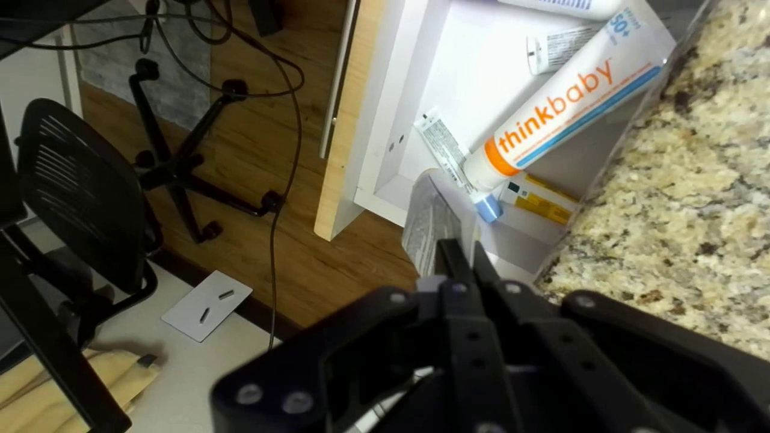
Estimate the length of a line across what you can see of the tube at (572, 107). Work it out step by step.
Actual span ≈ 4.2 cm
Edge pixels: (547, 81), (589, 124)
Span in the image = √((589 - 547)² + (124 - 81)²) = 60 px
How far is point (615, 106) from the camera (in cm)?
28.0
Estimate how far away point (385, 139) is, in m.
0.360
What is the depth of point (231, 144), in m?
1.540
